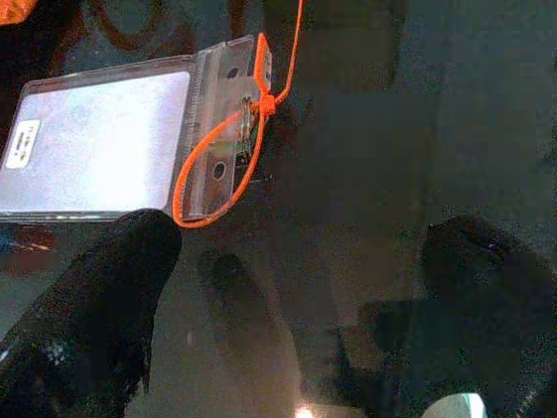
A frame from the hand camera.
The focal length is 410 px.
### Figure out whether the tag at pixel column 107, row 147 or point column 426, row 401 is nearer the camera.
Point column 426, row 401

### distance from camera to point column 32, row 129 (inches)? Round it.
About 6 inches

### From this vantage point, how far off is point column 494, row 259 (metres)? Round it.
About 0.08 metres

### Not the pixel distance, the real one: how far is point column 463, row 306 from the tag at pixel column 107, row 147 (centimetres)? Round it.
About 12 centimetres

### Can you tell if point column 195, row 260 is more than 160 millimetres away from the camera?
No

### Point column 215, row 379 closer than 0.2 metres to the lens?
Yes

